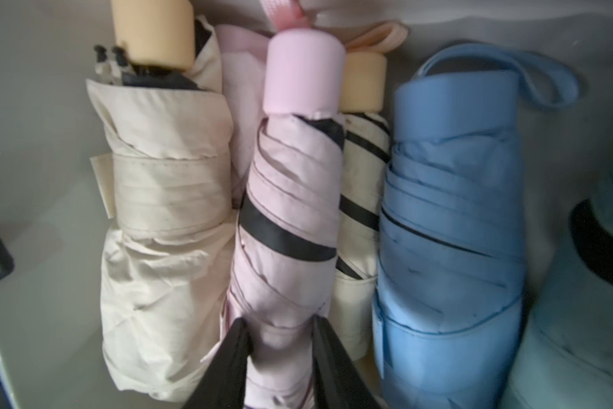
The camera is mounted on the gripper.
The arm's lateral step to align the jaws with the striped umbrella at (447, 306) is 2.7 inches right.
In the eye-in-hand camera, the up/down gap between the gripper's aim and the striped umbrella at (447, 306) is 0.3 inches up.
